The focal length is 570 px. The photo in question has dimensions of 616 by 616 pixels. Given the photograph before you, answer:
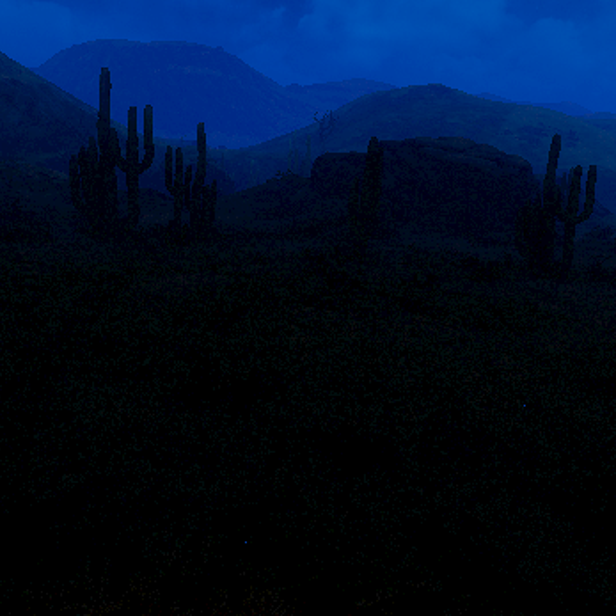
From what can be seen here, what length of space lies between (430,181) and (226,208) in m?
10.6

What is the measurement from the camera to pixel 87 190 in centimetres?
1830

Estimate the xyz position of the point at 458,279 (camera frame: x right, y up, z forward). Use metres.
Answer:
(3.85, 0.80, 14.75)

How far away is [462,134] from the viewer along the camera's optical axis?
78471 millimetres

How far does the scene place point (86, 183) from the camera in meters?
18.5

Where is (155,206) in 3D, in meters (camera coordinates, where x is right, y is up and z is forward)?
(-8.12, 5.46, 29.43)

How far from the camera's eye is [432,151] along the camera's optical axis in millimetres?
30008

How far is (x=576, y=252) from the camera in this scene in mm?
21846

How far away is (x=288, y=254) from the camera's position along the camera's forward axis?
54.6 ft

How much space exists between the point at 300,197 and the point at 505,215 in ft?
32.9

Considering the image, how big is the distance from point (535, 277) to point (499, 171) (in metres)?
13.7

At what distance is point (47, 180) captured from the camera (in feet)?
101

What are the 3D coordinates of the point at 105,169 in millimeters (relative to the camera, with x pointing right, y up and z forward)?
(-7097, 4900, 19256)

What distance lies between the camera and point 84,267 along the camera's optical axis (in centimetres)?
1190

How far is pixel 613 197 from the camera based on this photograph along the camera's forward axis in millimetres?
65182
